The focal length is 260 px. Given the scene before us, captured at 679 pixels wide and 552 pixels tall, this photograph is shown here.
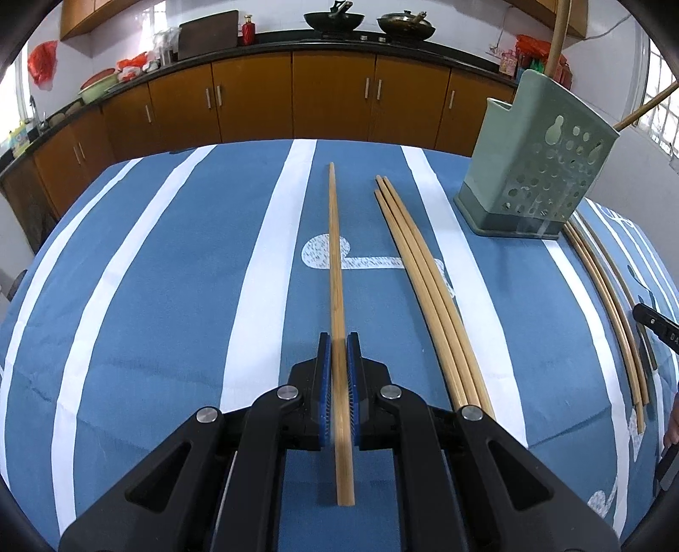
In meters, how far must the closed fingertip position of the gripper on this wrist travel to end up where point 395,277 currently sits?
0.06

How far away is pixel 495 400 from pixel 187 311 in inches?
7.20

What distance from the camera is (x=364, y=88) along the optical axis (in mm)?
1000

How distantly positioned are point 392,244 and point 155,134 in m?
1.52

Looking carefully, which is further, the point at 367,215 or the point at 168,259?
the point at 367,215

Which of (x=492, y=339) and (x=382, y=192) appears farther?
(x=382, y=192)

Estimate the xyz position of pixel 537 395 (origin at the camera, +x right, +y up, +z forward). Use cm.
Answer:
(11.9, -7.1, 11.1)

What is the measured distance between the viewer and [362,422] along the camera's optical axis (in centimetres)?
6.7

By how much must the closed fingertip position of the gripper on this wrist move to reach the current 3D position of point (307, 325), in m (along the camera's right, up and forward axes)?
(-0.017, 0.008, 0.007)

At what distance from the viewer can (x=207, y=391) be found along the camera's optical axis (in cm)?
10.9

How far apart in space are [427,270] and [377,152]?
0.594 feet

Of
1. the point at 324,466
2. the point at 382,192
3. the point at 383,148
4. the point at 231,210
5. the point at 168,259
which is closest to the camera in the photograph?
the point at 324,466

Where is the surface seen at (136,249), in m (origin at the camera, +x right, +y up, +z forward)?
(-0.163, 0.022, 0.166)

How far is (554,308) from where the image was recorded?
0.497 feet

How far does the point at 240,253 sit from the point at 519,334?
0.634 feet

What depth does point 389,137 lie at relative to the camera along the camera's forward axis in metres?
1.21

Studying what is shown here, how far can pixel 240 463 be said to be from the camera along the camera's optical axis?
0.05m

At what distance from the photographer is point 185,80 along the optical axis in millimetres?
828

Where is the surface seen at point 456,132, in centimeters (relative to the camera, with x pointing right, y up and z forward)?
(64.5, 78.2, 117.5)

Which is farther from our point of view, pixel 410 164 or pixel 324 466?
pixel 410 164

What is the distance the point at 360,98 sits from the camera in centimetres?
104.1

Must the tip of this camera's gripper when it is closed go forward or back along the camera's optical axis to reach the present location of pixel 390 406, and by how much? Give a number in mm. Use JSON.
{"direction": "back", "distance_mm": 60}

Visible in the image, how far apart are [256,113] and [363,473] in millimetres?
1366

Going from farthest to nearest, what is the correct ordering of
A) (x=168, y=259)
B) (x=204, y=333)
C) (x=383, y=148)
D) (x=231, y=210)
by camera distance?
1. (x=383, y=148)
2. (x=231, y=210)
3. (x=168, y=259)
4. (x=204, y=333)

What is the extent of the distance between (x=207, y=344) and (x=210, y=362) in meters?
0.01

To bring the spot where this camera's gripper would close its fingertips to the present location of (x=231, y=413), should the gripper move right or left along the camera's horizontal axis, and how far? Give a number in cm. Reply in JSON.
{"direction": "left", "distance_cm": 3.3}

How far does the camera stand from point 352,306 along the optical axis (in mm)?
147
